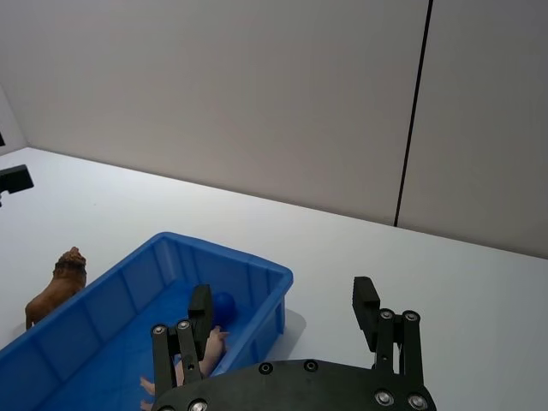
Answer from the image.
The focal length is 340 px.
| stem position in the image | not in the image |
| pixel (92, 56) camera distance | 0.64 metres |
